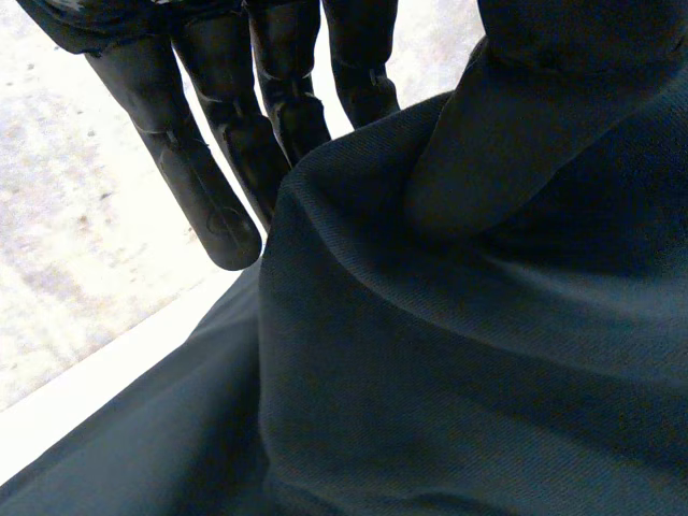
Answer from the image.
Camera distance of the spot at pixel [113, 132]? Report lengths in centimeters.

54.5 cm

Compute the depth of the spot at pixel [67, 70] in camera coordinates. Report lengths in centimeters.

51.0 cm

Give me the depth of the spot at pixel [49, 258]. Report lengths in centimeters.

50.1 cm

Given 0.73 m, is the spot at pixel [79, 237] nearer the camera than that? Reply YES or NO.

YES

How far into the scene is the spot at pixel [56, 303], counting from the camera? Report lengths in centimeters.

50.5 cm

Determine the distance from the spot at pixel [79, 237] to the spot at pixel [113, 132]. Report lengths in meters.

0.142 m

